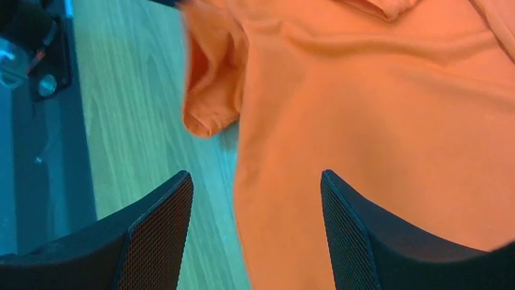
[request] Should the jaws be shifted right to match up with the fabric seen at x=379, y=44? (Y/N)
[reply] Y
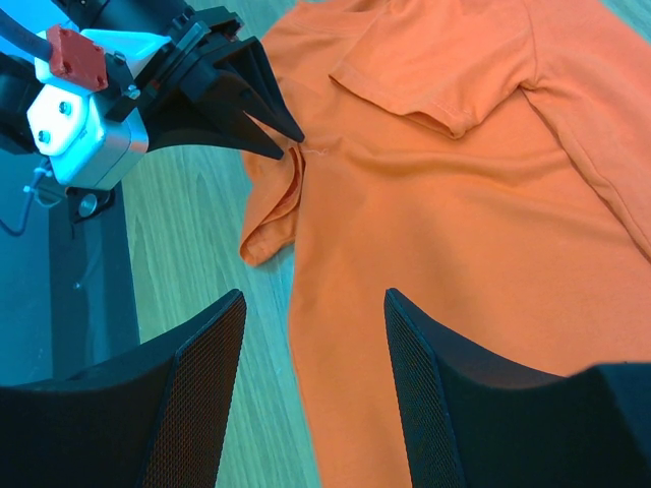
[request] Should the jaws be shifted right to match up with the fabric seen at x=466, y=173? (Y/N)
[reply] Y
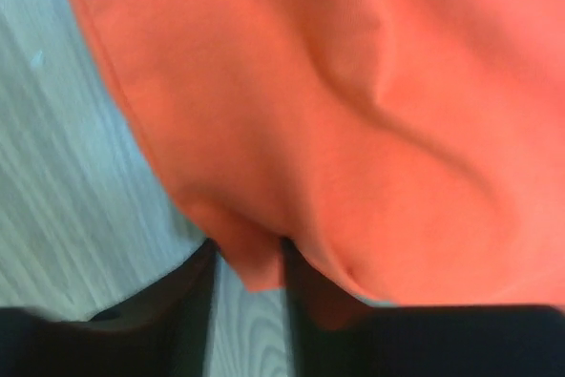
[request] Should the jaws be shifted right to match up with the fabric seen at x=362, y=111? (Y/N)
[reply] Y
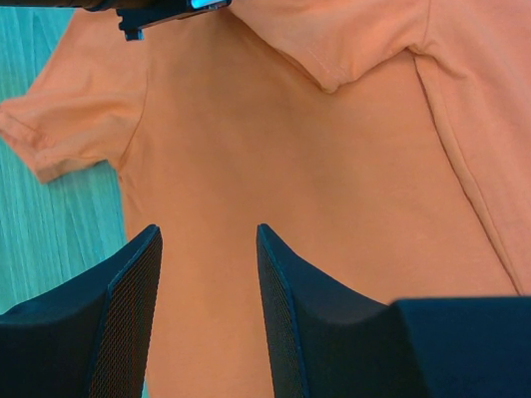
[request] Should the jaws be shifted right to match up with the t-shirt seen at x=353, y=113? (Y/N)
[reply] Y
